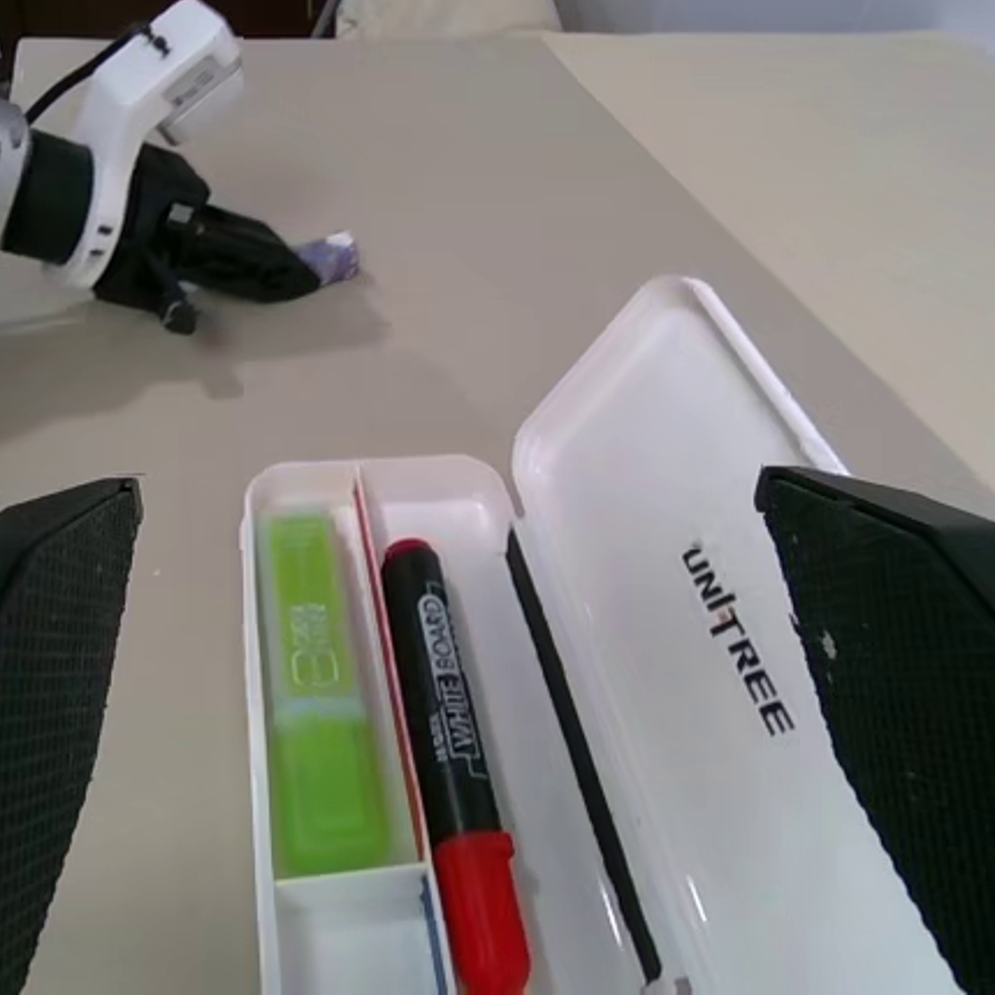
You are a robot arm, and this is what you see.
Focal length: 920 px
From this photo, how wide is the green marker @ column 323, row 752?
A) 0.3 centimetres
B) 1.3 centimetres
C) 0.7 centimetres
D) 2.5 centimetres
D
What depth would a depth sensor at the camera report for the green marker @ column 323, row 752?
A) 162.8 centimetres
B) 45.1 centimetres
C) 85.7 centimetres
D) 23.8 centimetres
D
Let me check the distance from the green marker @ column 323, row 752 to the red marker @ column 471, row 845.
A) 2.2 centimetres
B) 4.4 centimetres
B
